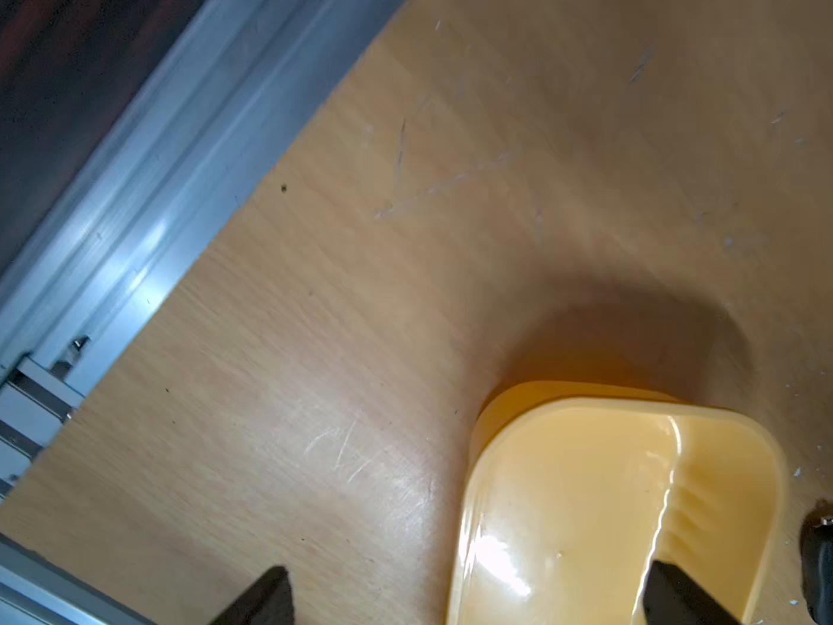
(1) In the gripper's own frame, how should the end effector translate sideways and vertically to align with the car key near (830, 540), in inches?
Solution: Right by 10.2 in / down by 5.8 in
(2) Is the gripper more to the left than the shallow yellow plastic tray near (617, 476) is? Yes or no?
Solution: Yes
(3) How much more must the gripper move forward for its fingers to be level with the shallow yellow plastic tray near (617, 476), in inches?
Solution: 5.6 in
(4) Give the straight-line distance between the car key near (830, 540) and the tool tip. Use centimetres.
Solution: 32.7 cm
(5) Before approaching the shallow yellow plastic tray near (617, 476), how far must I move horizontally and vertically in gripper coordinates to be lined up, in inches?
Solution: Right by 4.0 in / down by 3.9 in
